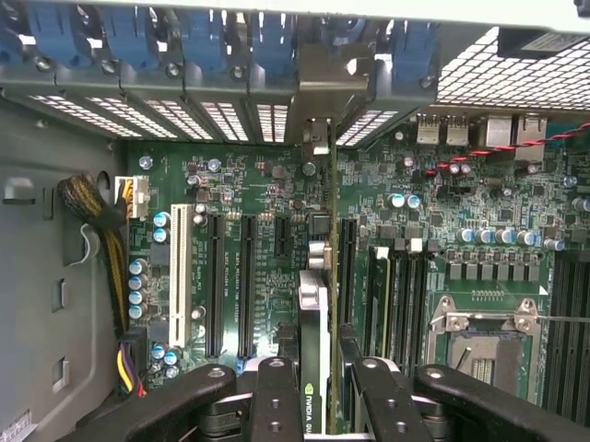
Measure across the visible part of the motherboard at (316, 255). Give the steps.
Real size ≈ 28.0 cm
Edge pixels: (129, 248), (562, 266)
Size in the image = sqrt((562 - 129)^2 + (266 - 248)^2) = 433 px
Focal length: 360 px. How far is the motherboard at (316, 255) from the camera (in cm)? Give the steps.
Depth = focal length * real size / size in the image = 360 * 28.0 / 433 = 23.3 cm
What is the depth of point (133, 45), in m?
0.10
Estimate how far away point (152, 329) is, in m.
0.23
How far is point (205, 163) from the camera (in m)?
0.23
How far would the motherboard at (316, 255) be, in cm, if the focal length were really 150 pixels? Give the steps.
Depth = focal length * real size / size in the image = 150 * 28.0 / 433 = 9.7 cm
